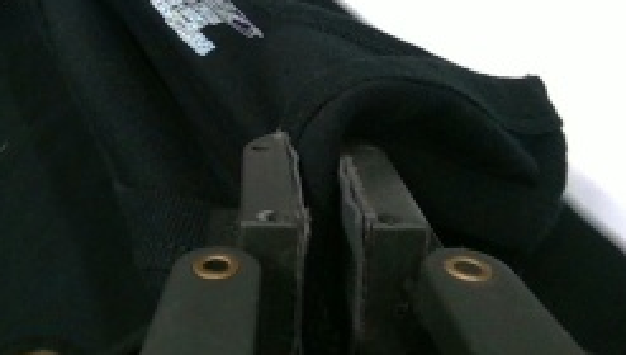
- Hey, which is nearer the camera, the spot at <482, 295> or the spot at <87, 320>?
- the spot at <482, 295>
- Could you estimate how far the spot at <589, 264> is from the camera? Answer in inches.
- 6.9 in
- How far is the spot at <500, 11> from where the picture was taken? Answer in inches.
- 9.2 in
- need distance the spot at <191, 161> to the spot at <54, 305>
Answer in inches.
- 4.2 in
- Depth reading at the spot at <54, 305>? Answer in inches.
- 7.6 in
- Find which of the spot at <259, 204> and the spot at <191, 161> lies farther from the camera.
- the spot at <191, 161>
